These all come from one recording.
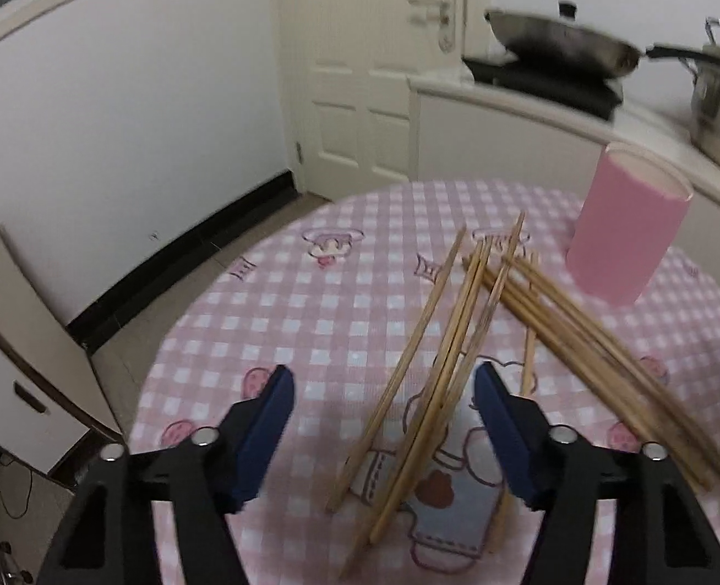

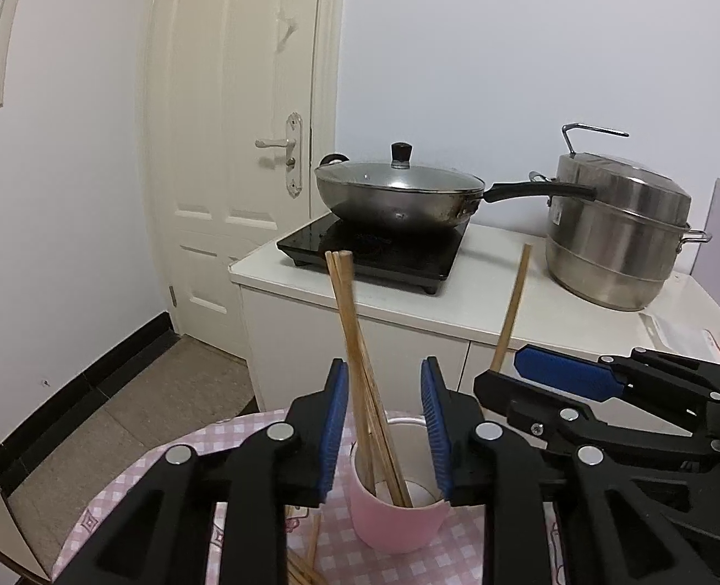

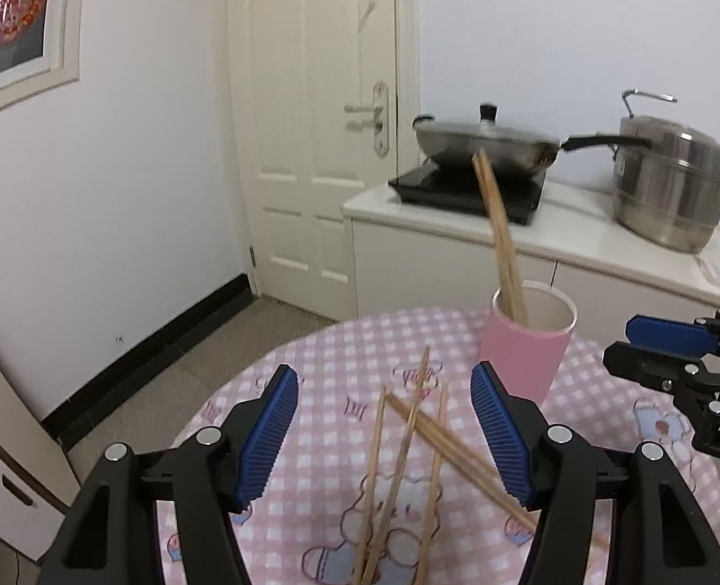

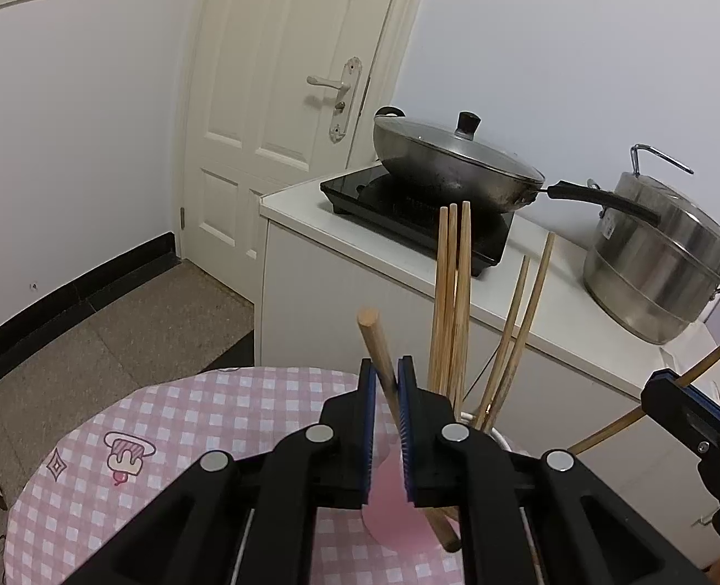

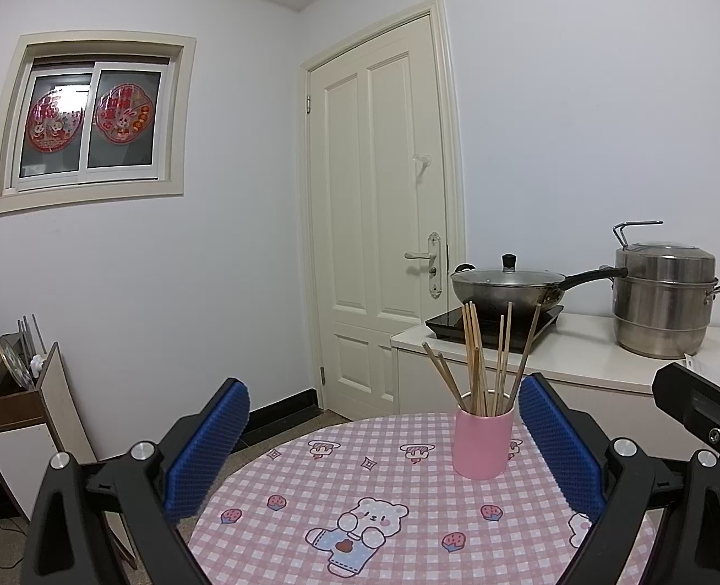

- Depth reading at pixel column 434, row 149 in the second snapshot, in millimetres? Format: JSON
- {"answer_mm": 791}
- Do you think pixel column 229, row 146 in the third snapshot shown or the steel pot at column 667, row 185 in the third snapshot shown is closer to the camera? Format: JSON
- {"answer": "steel pot at column 667, row 185 in the third snapshot shown"}
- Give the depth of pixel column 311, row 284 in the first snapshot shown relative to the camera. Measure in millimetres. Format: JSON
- {"answer_mm": 263}
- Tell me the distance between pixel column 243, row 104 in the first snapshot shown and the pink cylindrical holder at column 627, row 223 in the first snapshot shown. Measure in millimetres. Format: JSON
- {"answer_mm": 1551}
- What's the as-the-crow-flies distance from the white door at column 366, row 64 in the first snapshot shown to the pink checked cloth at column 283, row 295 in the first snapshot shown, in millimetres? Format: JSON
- {"answer_mm": 1142}
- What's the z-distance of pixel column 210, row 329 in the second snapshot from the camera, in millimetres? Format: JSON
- {"answer_mm": 1505}
